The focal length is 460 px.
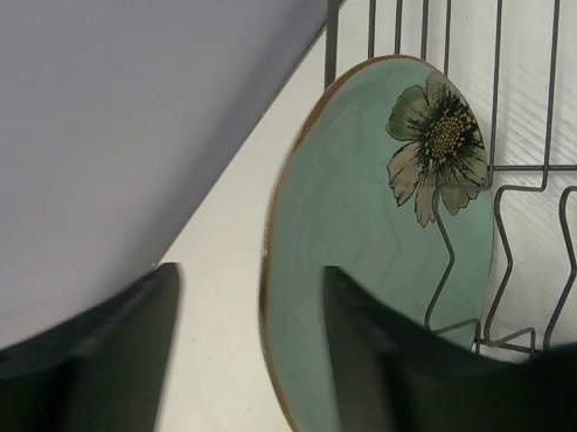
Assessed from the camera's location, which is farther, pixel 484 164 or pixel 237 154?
pixel 237 154

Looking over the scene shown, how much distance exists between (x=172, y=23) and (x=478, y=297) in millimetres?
285

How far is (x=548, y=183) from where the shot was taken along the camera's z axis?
286 mm

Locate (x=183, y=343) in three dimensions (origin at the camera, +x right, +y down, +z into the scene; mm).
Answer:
(-108, 131, 463)

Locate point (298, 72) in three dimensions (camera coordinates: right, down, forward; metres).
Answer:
(0.008, -0.122, 0.389)

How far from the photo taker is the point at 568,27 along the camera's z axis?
0.923 feet

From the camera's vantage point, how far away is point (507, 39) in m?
0.299

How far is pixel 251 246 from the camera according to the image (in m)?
0.416

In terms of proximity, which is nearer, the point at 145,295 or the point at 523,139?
the point at 145,295

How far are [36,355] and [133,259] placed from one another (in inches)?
19.03

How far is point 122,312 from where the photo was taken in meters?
0.097

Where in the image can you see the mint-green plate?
[367, 271]

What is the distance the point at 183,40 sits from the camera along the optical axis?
349 millimetres

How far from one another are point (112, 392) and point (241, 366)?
1.179 feet

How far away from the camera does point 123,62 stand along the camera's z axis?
0.329 metres

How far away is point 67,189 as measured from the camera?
1.261ft

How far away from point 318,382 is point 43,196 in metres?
0.311

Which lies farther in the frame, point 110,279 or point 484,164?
point 110,279
